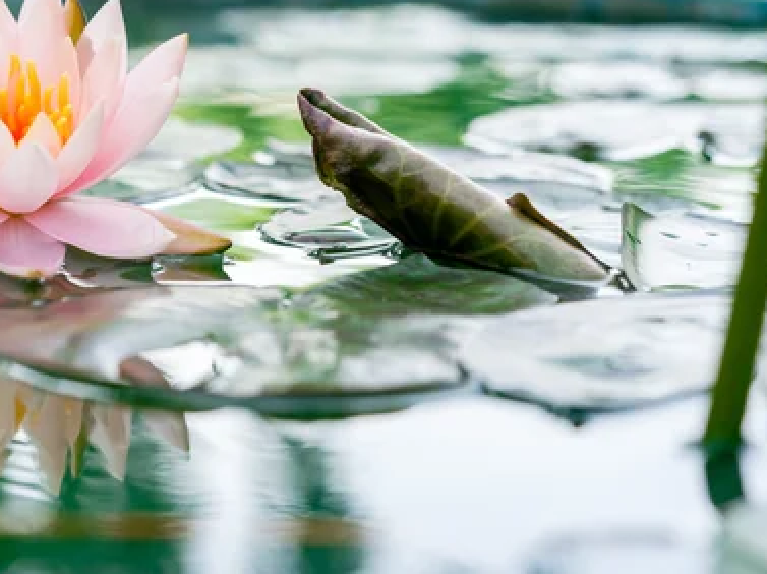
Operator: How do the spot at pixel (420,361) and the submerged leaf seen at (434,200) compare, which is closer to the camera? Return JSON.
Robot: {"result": "spot at pixel (420,361)"}
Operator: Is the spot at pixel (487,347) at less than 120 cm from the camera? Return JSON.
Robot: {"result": true}
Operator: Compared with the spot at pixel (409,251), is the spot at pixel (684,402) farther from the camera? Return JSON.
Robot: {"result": false}
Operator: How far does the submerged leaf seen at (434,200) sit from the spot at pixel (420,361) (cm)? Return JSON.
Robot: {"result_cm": 10.1}
